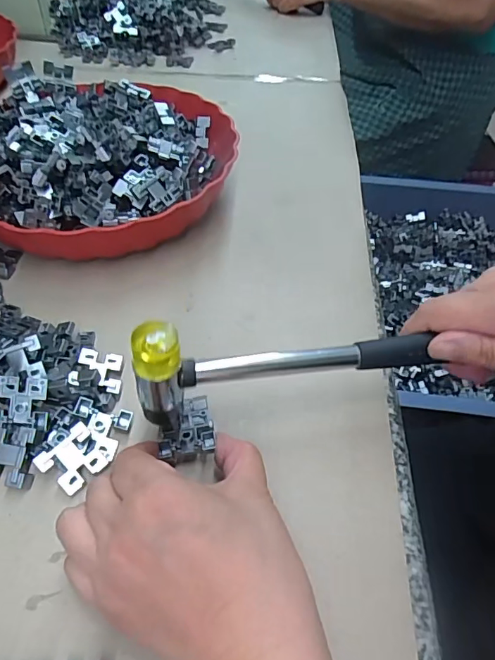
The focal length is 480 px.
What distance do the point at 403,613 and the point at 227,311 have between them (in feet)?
0.694

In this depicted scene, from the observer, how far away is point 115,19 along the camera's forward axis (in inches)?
27.26

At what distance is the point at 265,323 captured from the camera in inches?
13.59

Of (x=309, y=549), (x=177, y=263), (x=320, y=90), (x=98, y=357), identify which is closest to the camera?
(x=309, y=549)

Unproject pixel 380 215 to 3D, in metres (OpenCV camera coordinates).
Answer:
(0.210, -0.179, 0.772)

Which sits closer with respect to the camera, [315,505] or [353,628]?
[353,628]

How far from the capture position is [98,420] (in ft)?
0.890

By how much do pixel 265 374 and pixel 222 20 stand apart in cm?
76.3

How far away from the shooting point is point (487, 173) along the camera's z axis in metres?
0.982

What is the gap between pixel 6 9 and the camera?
2.442ft

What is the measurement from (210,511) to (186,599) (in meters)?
0.032

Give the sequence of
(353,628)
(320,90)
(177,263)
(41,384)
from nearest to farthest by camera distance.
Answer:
(353,628) < (41,384) < (177,263) < (320,90)

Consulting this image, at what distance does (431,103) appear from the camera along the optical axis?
835 millimetres

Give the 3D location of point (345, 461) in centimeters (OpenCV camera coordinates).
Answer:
(5.5, 7.5, 26.9)

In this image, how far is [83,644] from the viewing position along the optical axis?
0.204 meters

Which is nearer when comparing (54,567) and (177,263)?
(54,567)

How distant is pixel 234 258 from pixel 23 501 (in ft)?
0.755

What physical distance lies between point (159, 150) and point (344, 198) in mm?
175

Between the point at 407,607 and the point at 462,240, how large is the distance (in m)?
0.642

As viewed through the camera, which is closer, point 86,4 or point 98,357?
point 98,357

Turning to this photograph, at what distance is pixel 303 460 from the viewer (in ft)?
0.885

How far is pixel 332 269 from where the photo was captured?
15.34 inches

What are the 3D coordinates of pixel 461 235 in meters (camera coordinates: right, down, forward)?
(0.327, -0.144, 0.753)
